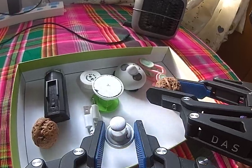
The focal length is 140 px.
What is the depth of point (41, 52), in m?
0.21
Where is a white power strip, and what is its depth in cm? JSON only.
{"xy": [26, 17], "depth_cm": 28.1}
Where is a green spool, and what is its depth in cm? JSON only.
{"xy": [106, 95], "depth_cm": 13.9}
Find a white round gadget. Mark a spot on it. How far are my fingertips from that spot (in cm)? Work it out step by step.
Where the fingertips would meet: at (118, 125), depth ≈ 13.1 cm
White round gadget: at (130, 77), depth ≈ 18.3 cm
Forward = object depth - fingertip depth = 18.3 - 13.1 = 5.2 cm
Right of the fingertips ≈ 1.6 cm
Down from the fingertips ≈ -5.1 cm
Distance = sqrt(forward^2 + right^2 + down^2) = sqrt(5.2^2 + 1.6^2 + (-5.1)^2) = 7.5 cm
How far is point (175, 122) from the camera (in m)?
0.17
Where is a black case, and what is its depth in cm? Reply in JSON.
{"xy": [56, 99], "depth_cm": 13.6}
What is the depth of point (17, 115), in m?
0.11
